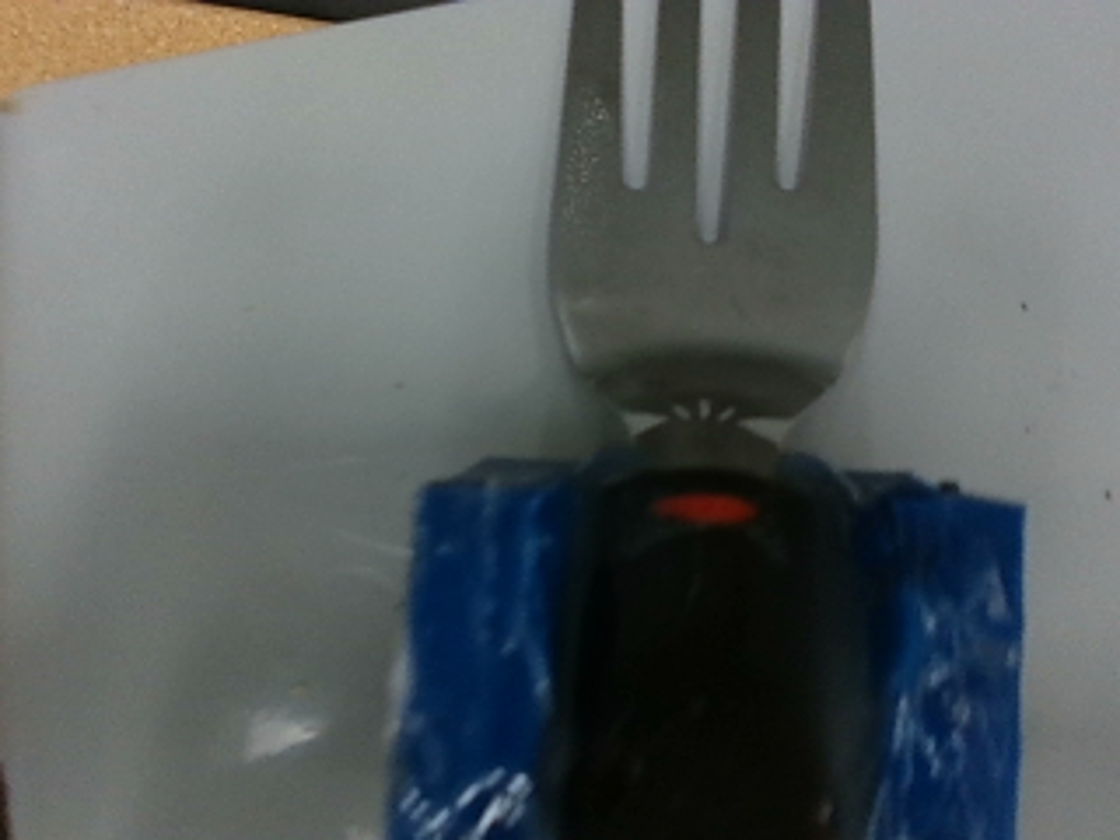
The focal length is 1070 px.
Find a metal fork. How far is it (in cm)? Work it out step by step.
Pixel: (705, 337)
Endpoints: (554, 234), (873, 234)
Apparent span = 873 - 554 = 319 px
True span ≈ 4.2 cm
Depth = focal length · true span / apparent span = 1070 · 4.2 / 319 = 14.1 cm
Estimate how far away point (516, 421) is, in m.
0.137
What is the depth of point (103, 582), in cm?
13.6
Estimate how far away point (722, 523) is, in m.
0.094
